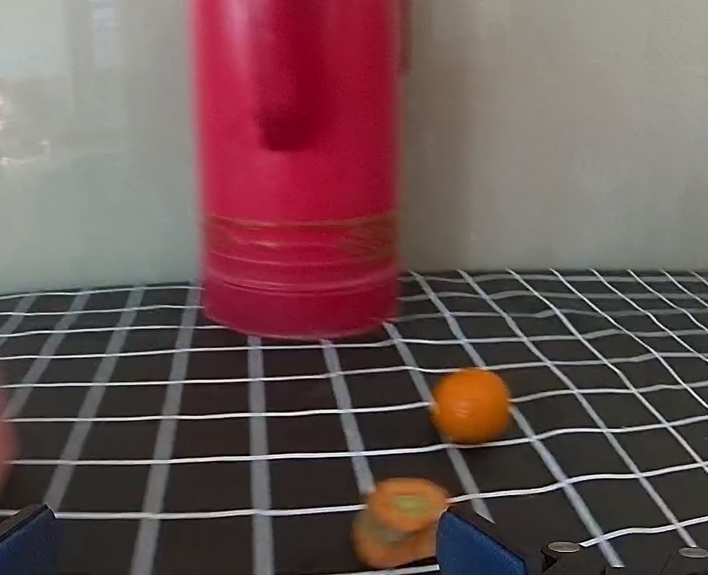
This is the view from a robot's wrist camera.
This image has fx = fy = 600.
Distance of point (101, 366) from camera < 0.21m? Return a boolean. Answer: False
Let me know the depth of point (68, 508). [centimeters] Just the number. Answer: 21.8
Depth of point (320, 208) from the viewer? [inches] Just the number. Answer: 14.4
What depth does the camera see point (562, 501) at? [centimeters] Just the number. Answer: 24.2
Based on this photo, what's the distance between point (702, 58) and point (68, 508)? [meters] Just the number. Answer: 0.689
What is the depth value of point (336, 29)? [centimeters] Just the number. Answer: 33.0
